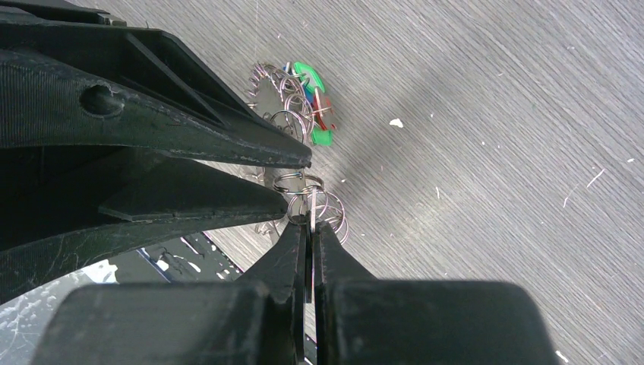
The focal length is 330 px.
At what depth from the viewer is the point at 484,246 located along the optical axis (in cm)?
26.6

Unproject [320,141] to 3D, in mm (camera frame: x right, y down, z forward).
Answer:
(2, -37, 266)

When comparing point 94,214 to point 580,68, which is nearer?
point 94,214

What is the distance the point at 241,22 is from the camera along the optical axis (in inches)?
10.35

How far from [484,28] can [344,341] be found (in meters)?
0.27

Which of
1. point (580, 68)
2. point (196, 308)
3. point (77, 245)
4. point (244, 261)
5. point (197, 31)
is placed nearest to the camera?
point (196, 308)

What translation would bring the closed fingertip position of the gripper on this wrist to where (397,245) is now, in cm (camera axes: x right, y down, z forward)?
(7.0, 3.2, 12.8)

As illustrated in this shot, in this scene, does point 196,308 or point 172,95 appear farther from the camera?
point 172,95

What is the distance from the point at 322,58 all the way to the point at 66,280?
33.7 cm

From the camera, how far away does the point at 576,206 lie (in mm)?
249

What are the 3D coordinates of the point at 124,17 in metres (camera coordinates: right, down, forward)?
(-0.165, -0.145, 0.277)

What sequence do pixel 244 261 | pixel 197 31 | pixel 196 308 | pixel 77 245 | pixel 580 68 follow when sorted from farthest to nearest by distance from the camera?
1. pixel 244 261
2. pixel 197 31
3. pixel 580 68
4. pixel 77 245
5. pixel 196 308

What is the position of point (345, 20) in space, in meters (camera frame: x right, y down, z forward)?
(0.021, -0.127, 0.251)

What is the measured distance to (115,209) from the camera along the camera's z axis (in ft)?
0.34

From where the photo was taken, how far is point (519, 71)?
23.8 cm

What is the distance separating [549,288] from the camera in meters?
0.26

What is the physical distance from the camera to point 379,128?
0.858 ft

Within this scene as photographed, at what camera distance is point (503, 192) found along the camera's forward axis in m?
0.26

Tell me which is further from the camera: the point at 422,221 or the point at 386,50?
the point at 422,221

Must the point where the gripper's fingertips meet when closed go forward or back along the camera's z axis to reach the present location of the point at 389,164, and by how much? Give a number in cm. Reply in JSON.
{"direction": "forward", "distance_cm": 11.6}

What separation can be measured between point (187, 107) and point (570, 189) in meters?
0.27

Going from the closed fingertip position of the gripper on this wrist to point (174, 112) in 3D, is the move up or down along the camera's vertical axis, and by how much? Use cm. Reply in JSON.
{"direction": "up", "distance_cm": 4.0}

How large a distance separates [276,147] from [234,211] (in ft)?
0.10

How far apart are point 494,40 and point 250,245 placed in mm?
255

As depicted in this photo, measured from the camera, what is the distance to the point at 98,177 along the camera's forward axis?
0.12m

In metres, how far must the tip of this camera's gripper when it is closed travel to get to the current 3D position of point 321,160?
0.13

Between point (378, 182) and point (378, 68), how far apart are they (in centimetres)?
8.9
